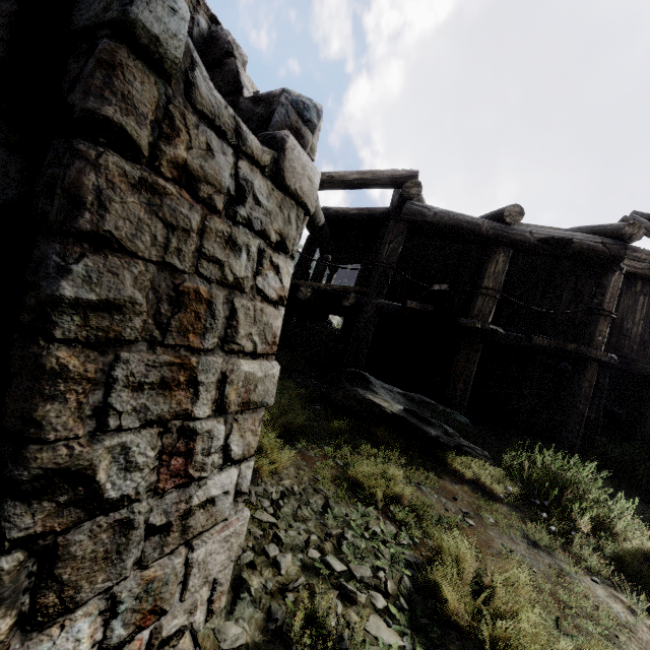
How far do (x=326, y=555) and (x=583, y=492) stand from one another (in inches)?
173

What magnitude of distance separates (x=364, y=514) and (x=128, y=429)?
280 centimetres

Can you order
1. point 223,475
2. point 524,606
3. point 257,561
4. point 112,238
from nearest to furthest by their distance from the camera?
point 112,238 < point 223,475 < point 257,561 < point 524,606

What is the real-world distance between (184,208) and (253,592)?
8.02 ft

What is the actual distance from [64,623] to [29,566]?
328 mm

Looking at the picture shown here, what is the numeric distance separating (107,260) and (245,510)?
176 centimetres

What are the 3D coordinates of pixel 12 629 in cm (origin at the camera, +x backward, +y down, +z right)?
(-104, 97, -100)

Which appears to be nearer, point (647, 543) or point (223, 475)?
point (223, 475)

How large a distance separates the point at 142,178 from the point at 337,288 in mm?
6079

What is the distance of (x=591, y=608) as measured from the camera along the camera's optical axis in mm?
3096

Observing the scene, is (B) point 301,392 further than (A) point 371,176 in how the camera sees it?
No

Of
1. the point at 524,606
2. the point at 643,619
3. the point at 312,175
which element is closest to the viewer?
the point at 312,175

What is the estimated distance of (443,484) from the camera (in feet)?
14.9

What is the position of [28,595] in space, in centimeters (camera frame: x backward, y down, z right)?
(-106, 89, -97)

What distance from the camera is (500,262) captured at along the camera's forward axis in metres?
6.86

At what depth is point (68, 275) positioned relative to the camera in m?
1.03

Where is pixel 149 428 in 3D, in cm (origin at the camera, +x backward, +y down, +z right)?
(-137, 44, -74)

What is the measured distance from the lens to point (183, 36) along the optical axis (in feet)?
3.92

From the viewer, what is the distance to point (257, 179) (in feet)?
5.64

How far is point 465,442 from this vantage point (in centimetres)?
571

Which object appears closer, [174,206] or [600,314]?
[174,206]

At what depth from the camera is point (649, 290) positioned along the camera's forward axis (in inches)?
341

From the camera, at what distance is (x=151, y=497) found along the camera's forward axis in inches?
56.6
